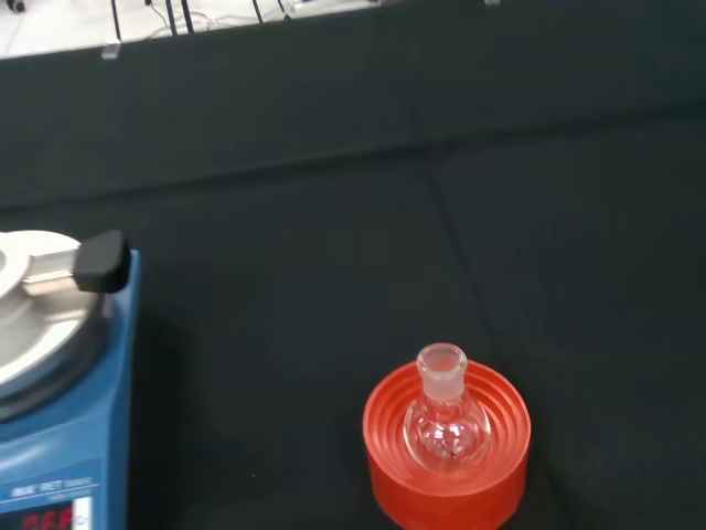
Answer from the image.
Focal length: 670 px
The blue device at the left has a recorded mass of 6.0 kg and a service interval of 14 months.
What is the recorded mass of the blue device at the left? The recorded mass of the blue device is 6.0 kg.
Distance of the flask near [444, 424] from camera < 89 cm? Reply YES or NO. YES
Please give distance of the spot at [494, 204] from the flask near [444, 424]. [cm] 26.9
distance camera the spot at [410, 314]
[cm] 50.8
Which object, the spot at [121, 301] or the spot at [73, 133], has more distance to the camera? spot at [73, 133]
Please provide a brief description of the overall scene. A clear round-bodied flask rests in a red circular holder on a surface covered with black fabric. Part of a blue device with a round metallic top and a red digital display is visible at the left edge. A pale floor with several thin dark legs and some cables can be seen beyond the upper edge of the fabric.
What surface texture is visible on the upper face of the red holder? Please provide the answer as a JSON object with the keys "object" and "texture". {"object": "red holder", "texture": "concentric circular ridges"}
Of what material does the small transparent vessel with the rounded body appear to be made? The vessel appears to be made of clear glass.
